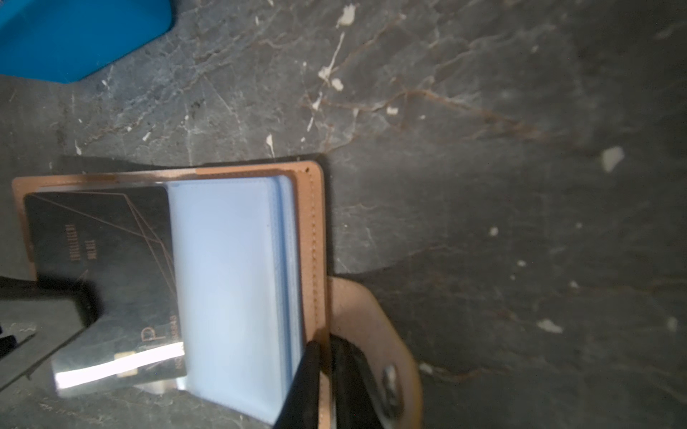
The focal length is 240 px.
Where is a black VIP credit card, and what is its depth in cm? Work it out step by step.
Location: (101, 234)
Endpoints: (94, 190), (125, 386)
Size in pixels = √((125 - 94)² + (386 - 190)²) = 198 px
Actual size ≈ 8.6 cm
Distance = focal length · actual size / size in pixels = 240 · 8.6 / 198 = 10.4 cm
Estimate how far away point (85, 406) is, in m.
0.163
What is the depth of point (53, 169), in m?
0.140
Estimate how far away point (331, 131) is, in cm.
8.7
